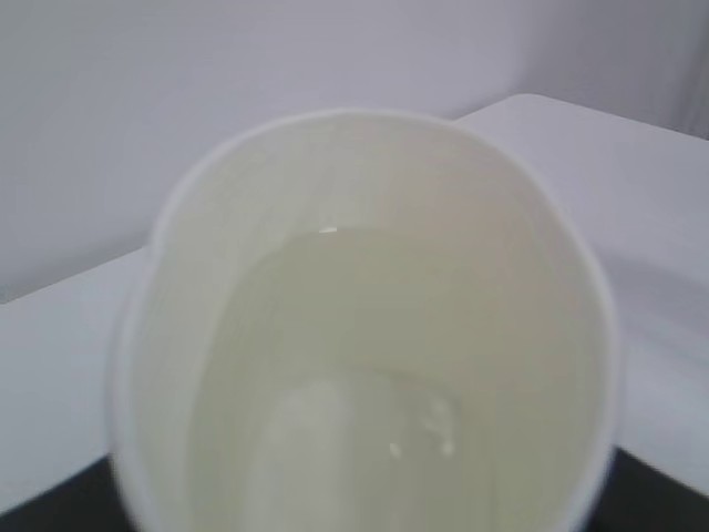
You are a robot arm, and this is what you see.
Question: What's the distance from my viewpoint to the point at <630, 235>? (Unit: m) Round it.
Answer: 0.44m

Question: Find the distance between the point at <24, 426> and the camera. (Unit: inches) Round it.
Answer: 11in

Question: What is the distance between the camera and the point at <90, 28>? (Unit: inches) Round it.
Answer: 12in

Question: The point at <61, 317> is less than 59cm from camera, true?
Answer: yep

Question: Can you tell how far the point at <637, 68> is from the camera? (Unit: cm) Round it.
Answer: 97cm

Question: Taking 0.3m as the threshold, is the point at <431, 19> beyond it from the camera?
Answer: yep

